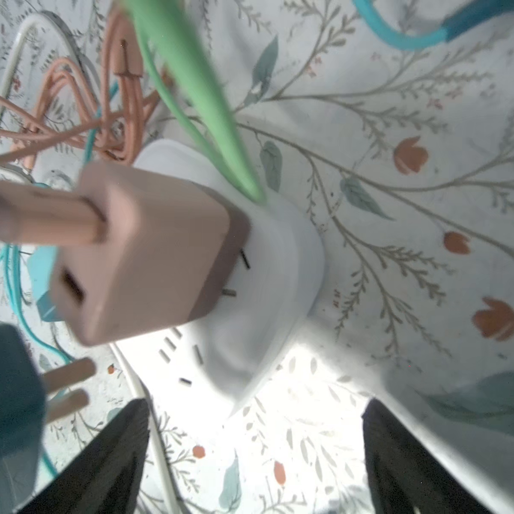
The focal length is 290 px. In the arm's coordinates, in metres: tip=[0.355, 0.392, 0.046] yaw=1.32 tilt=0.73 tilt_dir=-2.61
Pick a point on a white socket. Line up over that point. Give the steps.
White socket: pixel (272, 285)
Going straight down, the gripper lands at: (296, 377)
Error right in the picture ≈ 0.005 m (as if seen from straight overhead; perspective puts the point's pixel left of the landing spot)
Error up in the picture ≈ 0.040 m
Picture right, in the arm's axes = (cos(yaw), sin(yaw)) = (cos(1.32), sin(1.32)) = (0.248, 0.969)
Picture up, in the arm's axes = (-sin(yaw), cos(yaw)) = (-0.969, 0.248)
Move = error right × picture right + error up × picture up = 0.005 × (0.248, 0.969) + 0.040 × (-0.969, 0.248) = (-0.038, 0.015) m
Target = tip + move = (0.355, 0.392) + (-0.038, 0.015) = (0.317, 0.407) m
Length of the move = √((-0.038)² + 0.015²) = 0.041 m
Lined up to begin with (within 0.02 m)? 0.041 ≥ 0.02, so no
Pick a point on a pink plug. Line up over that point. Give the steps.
Pink plug: pixel (152, 254)
Going straight down, the gripper lands at: (296, 377)
Error right in the picture ≈ -0.006 m
Error up in the picture ≈ 0.049 m
Picture right, in the arm's axes = (cos(yaw), sin(yaw)) = (cos(1.32), sin(1.32)) = (0.248, 0.969)
Picture up, in the arm's axes = (-sin(yaw), cos(yaw)) = (-0.969, 0.248)
Move = error right × picture right + error up × picture up = -0.006 × (0.248, 0.969) + 0.049 × (-0.969, 0.248) = (-0.049, 0.006) m
Target = tip + move = (0.355, 0.392) + (-0.049, 0.006) = (0.306, 0.398) m
Length of the move = √((-0.049)² + 0.006²) = 0.049 m
Lined up to begin with (within 0.02 m)? 0.049 ≥ 0.02, so no
